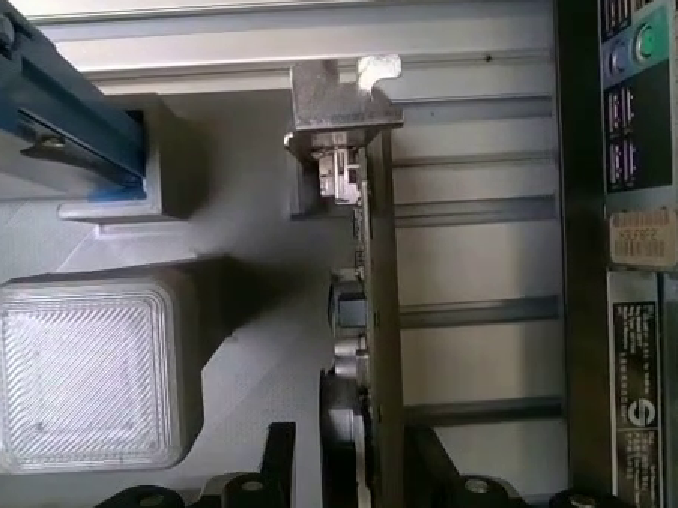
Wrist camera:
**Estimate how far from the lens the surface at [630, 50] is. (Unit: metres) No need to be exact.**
I'd estimate 0.20 m.

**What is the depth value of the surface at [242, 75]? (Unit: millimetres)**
Somewhere near 228 mm.

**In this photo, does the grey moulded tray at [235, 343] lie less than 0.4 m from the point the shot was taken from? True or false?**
True

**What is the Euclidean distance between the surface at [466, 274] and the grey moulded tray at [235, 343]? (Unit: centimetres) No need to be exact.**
9 cm

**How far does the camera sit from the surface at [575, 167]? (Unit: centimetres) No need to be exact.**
22 cm or so.

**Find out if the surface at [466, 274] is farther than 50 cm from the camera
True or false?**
False

